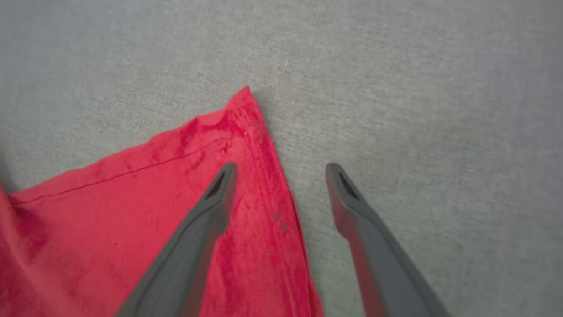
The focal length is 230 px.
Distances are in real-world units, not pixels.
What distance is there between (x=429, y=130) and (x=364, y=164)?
1.89 inches

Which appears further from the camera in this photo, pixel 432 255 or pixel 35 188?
pixel 35 188

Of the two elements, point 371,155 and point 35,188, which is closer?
point 371,155

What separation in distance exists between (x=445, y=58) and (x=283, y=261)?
175 millimetres

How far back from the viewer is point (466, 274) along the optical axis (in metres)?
0.133

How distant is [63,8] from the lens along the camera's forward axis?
0.681 ft

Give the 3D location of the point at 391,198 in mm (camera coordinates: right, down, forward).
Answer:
(70, 25, 141)

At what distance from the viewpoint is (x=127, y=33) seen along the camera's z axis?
0.617ft

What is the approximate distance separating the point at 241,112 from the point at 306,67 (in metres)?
0.058

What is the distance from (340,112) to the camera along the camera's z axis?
0.501 ft

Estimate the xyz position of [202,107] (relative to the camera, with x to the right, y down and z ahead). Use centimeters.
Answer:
(-5.9, -3.8, 16.5)

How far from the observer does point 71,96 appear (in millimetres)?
185

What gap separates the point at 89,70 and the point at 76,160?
8.0cm

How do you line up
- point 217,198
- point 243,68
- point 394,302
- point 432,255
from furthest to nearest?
1. point 243,68
2. point 432,255
3. point 217,198
4. point 394,302

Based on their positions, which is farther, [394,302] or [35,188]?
[35,188]

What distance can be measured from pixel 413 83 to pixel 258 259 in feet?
0.513

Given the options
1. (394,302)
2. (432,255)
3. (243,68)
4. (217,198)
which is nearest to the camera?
(394,302)

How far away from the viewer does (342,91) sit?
155 mm

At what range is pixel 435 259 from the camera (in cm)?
13.5

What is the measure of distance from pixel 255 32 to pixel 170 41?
0.237ft

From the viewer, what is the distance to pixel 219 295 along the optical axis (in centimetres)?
14.2

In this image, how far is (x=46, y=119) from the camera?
0.610 ft

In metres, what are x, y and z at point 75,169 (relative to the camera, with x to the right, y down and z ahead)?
(-0.169, 0.009, 0.174)
